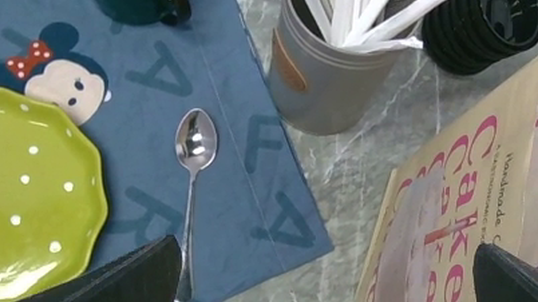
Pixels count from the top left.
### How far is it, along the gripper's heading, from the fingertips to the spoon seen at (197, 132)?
~253mm

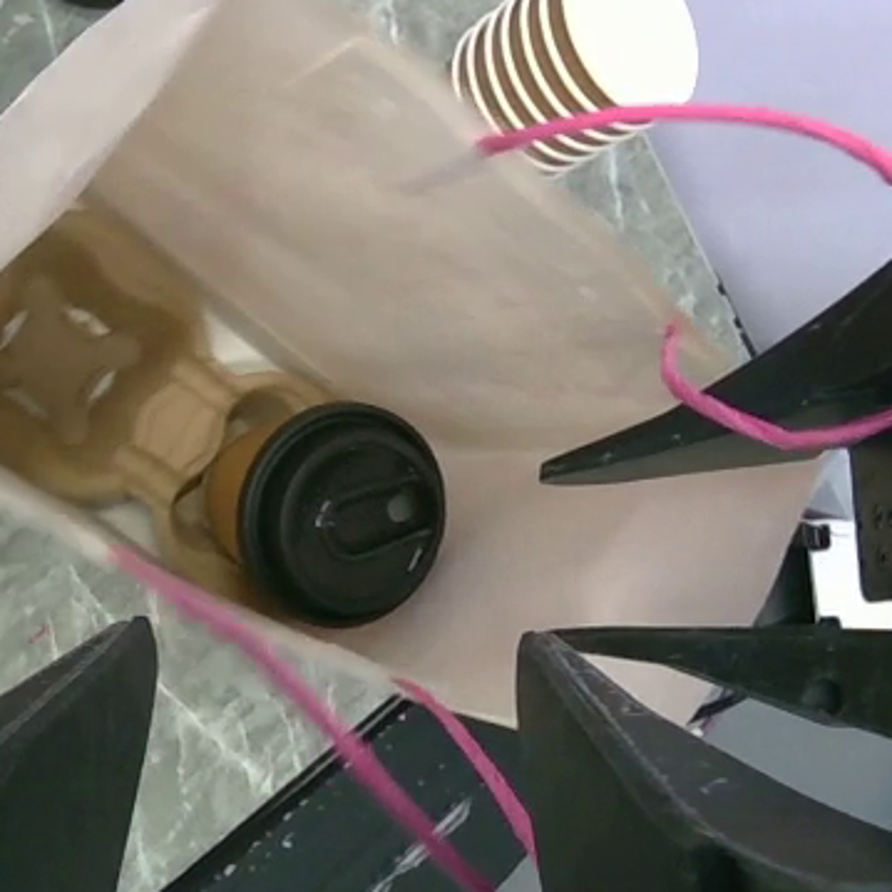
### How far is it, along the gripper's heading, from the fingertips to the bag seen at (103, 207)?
~280mm

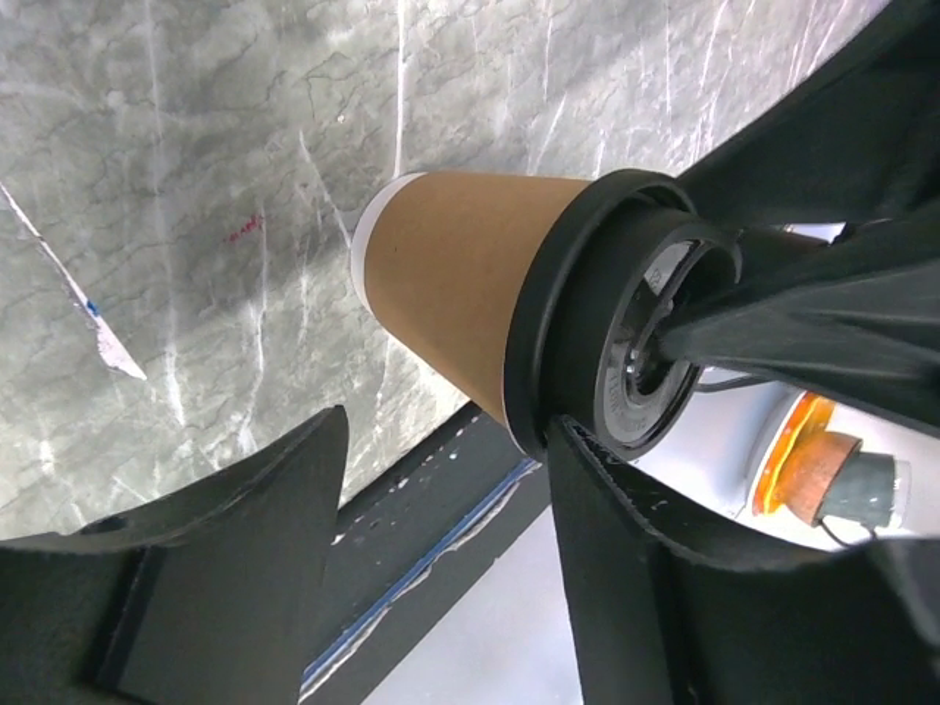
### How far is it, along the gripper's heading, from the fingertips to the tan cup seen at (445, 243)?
~50mm

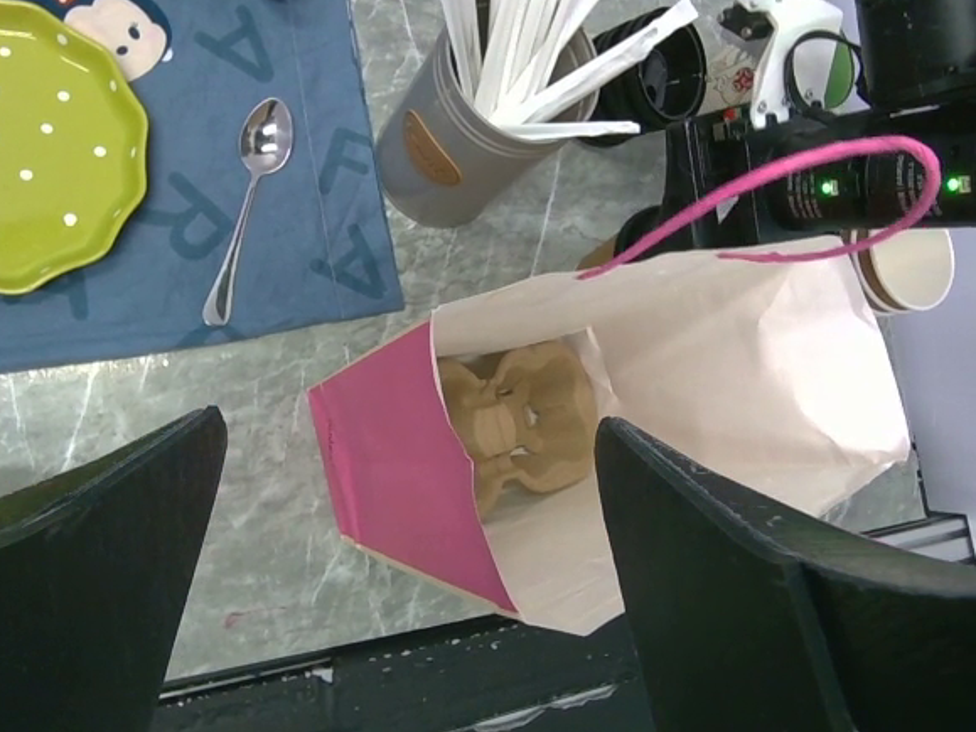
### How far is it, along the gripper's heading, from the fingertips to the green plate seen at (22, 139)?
~290mm

